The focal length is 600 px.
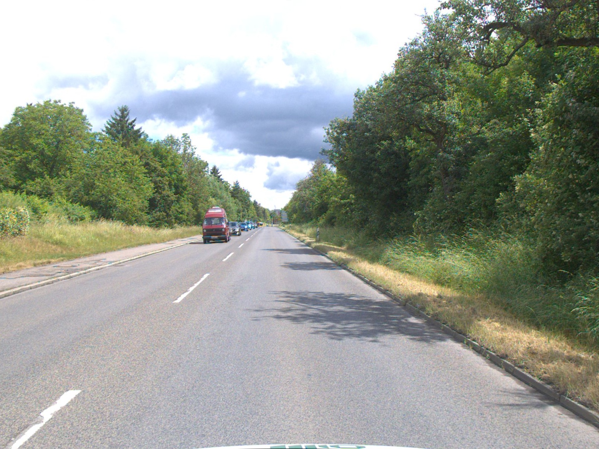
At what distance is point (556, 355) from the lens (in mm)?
6316

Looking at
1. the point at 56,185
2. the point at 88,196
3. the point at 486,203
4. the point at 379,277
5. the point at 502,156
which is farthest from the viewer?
the point at 56,185

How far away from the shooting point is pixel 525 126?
18.0 metres

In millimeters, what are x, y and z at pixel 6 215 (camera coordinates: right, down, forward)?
(-13303, -382, 27180)

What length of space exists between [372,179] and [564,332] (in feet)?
71.4

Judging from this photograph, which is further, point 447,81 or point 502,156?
point 447,81

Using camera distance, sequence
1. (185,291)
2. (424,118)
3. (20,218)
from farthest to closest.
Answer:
(20,218) → (424,118) → (185,291)

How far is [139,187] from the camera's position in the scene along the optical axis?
56329 millimetres

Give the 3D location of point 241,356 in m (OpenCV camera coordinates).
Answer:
(-0.65, 1.42, 6.83)

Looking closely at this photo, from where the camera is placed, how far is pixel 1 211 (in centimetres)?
2671

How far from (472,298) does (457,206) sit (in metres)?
10.7

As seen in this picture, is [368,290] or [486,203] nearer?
[368,290]

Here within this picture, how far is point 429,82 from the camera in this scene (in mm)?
21437

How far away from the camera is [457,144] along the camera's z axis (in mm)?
22589

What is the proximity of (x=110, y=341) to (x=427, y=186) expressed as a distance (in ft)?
68.6

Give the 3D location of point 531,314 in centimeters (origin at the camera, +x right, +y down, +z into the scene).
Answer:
(376, 139, 992)

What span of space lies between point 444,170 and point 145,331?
16.4m

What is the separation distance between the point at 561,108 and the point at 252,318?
721cm

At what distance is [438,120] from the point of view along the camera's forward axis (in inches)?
818

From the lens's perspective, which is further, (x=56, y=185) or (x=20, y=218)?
(x=56, y=185)

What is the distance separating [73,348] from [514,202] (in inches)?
579

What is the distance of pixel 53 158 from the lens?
2613 inches

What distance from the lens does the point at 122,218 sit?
54.4 meters
